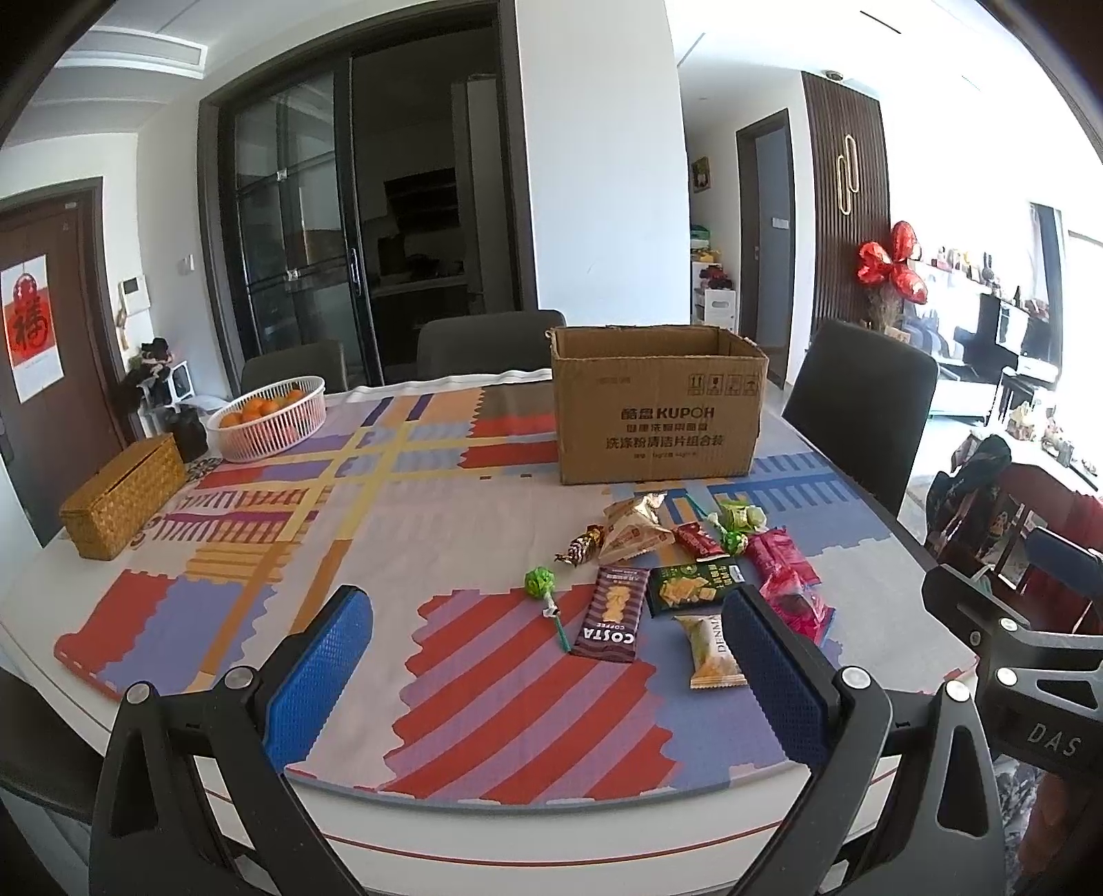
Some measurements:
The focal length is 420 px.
Operator: With a single light equally far from each, which of the Costa coffee packet at pixel (606, 636) or the cardboard box at pixel (649, 402) would shade a tinier patch of the surface behind it?
[a] the Costa coffee packet [b] the cardboard box
Robot: [a] the Costa coffee packet
Operator: Claim one: the cardboard box at pixel (649, 402) is longer than the Costa coffee packet at pixel (606, 636). Claim two: the cardboard box at pixel (649, 402) is shorter than the Costa coffee packet at pixel (606, 636). Which one can be rejected, claim two or claim one?
[a] claim one [b] claim two
Robot: [b] claim two
